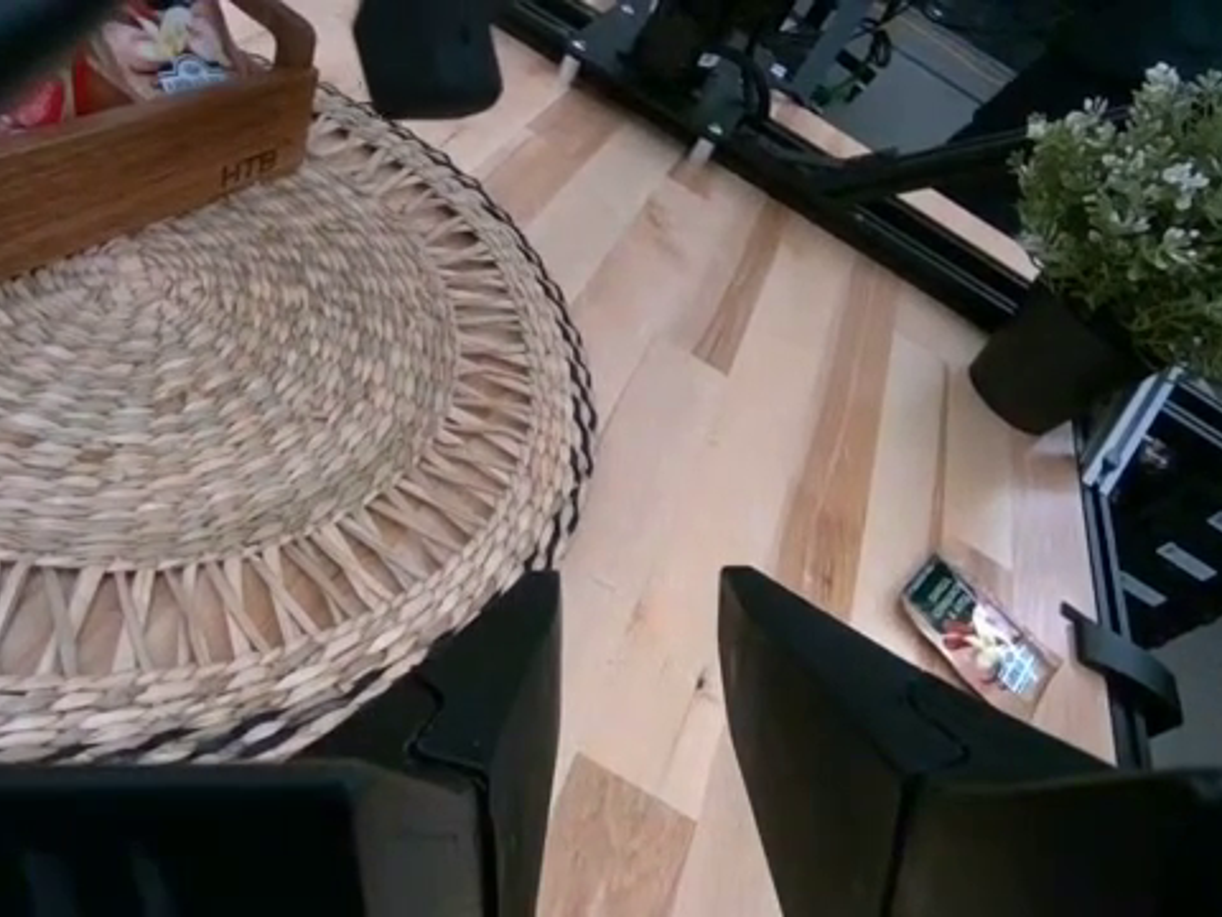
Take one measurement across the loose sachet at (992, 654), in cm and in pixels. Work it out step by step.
True size ≈ 7.4 cm
Edges: (909, 579), (1038, 695)
Size in pixels = √((1038 − 909)² + (695 − 579)²) = 173 px
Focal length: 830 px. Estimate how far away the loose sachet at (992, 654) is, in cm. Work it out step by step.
Depth = focal length × true size / size in pixels = 830 × 7.4 / 173 = 35.5 cm
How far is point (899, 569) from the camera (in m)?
0.387
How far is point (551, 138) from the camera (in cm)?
50.4
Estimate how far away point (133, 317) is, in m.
0.295
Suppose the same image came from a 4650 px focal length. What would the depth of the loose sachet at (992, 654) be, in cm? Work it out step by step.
Depth = focal length × true size / size in pixels = 4650 × 7.4 / 173 = 198.9 cm
